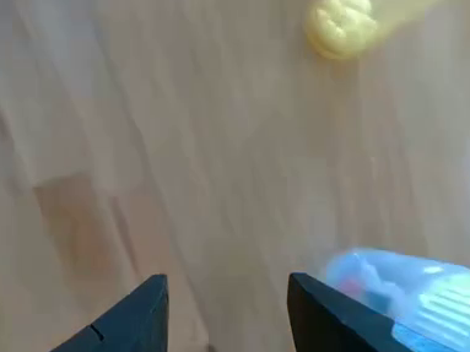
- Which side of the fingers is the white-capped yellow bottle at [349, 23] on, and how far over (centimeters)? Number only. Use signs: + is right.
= 3.7
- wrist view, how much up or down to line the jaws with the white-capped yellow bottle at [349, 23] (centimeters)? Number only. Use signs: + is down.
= -7.0
